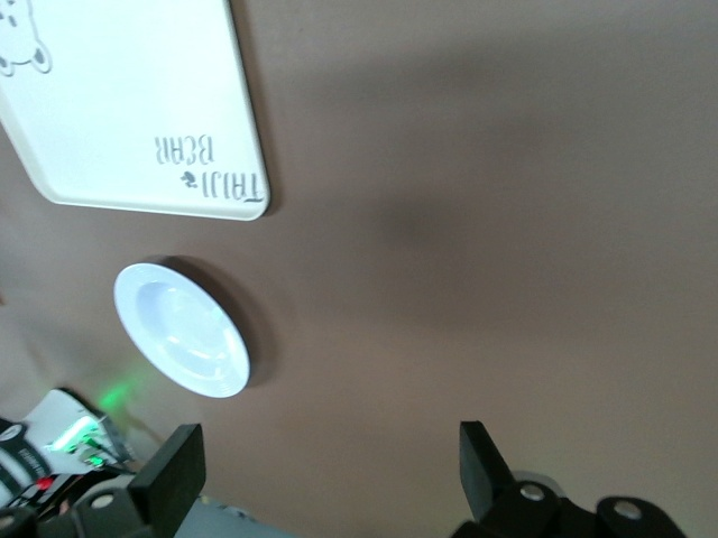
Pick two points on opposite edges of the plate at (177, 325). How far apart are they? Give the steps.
True size ≈ 21.8 cm
Edge pixels: (122, 270), (241, 389)
Size in the image = √((241 - 122)² + (389 - 270)²) = 168 px
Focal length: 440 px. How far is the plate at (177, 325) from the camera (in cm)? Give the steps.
Distance = focal length · true size / size in the image = 440 · 21.8 / 168 = 57.1 cm
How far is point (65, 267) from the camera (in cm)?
68.1
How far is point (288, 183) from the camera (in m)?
0.419
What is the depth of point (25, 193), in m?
0.620
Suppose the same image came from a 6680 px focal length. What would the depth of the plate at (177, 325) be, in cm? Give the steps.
Distance = focal length · true size / size in the image = 6680 · 21.8 / 168 = 866.8 cm
